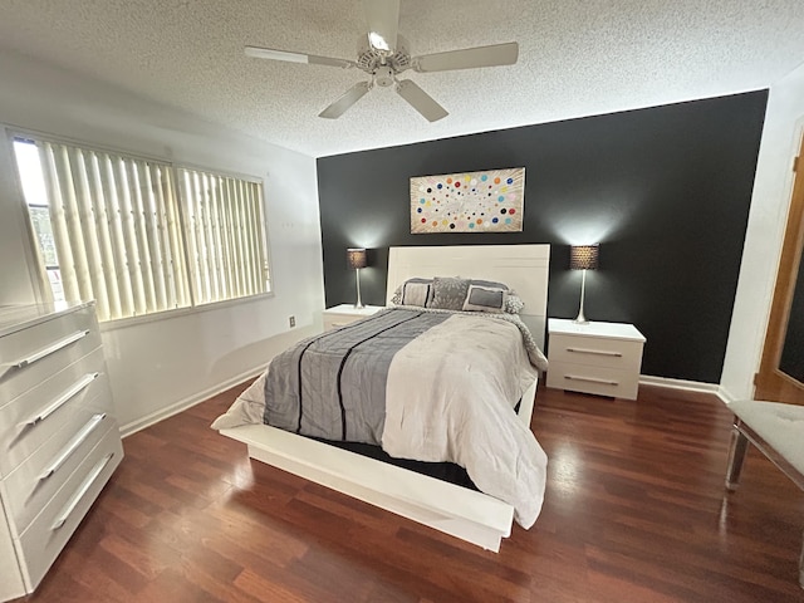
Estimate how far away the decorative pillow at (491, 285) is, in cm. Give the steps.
Endpoints: (467, 281), (508, 287)
Physical size ≈ 37.6 cm
Apparent size = √((508 - 467)² + (287 - 281)²) = 41 px
Focal length ≈ 330 px
Depth = focal length × physical size / apparent size = 330 × 37.6 / 41 = 302.6 cm
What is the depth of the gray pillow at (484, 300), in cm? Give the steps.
Endpoints: (465, 299), (505, 302)
Physical size ≈ 35.0 cm
Apparent size = √((505 - 465)² + (302 - 299)²) = 40 px
Depth = focal length × physical size / apparent size = 330 × 35.0 / 40 = 288.8 cm
